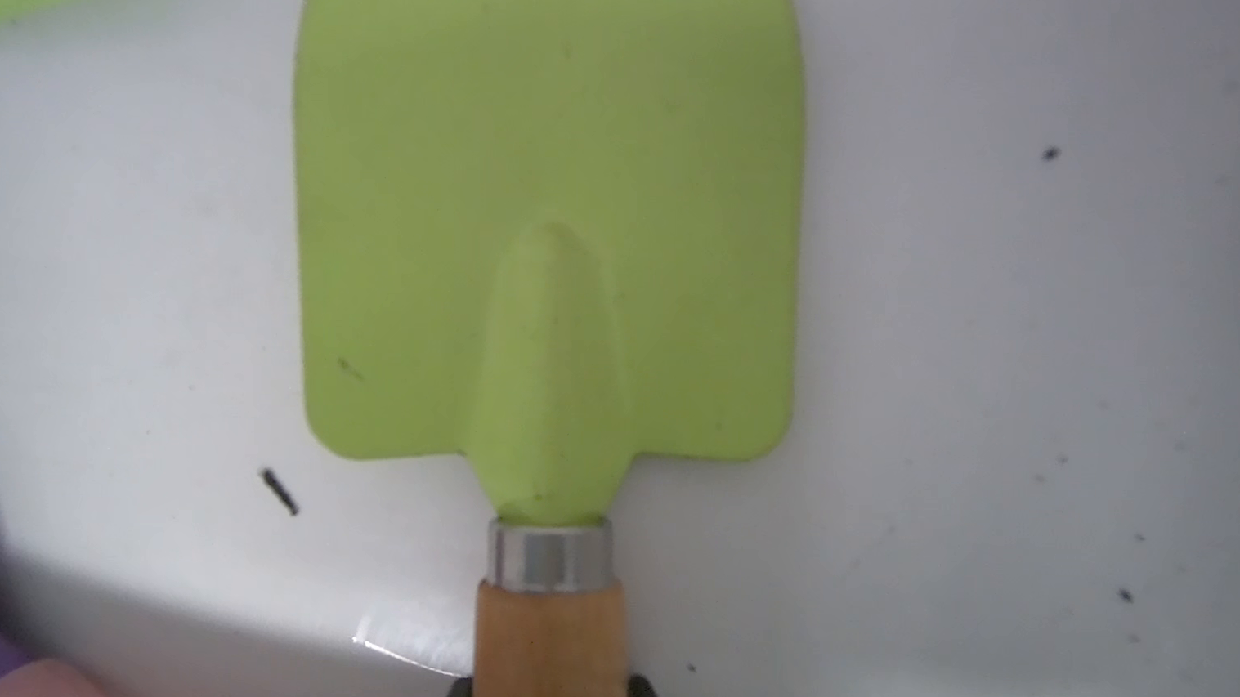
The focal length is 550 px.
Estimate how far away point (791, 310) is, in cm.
7.9
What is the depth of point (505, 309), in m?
0.079
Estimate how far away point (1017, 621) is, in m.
0.083
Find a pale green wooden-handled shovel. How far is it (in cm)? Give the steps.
Pixel: (547, 193)
Endpoints: (306, 385), (790, 385)
Apparent size = 790 - 306 = 484 px
True size: about 7.2 cm
Distance from the camera = focal length * true size / apparent size = 550 * 7.2 / 484 = 8.2 cm
